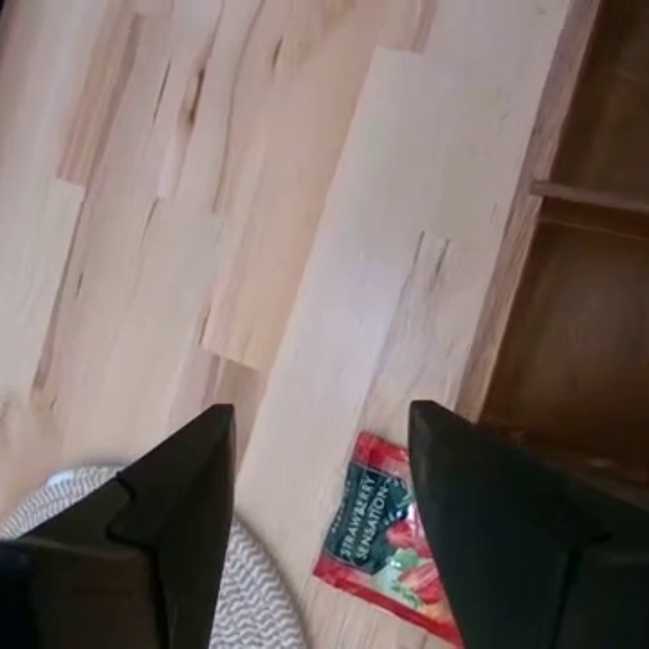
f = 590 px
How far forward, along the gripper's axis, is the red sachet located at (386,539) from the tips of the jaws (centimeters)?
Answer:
About 9.5 centimeters, forward only.
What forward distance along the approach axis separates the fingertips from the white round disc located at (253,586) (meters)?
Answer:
0.106 meters ahead.
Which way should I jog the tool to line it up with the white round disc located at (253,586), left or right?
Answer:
That's left.
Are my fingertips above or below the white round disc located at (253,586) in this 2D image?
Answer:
The fingertips appear above the white round disc located at (253,586) in the 2D image.
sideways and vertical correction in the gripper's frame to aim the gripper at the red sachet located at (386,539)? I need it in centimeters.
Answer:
In the gripper's frame, pointing the fingers straight at the red sachet located at (386,539) calls for a shift of 3.6 centimeters to the right and 10.4 centimeters down.
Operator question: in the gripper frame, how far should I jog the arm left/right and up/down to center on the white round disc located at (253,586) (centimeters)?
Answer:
Shift 1.9 centimeters to the left and 13.8 centimeters down.
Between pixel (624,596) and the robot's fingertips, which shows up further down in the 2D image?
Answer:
Pixel (624,596) is further down in the 2D image.
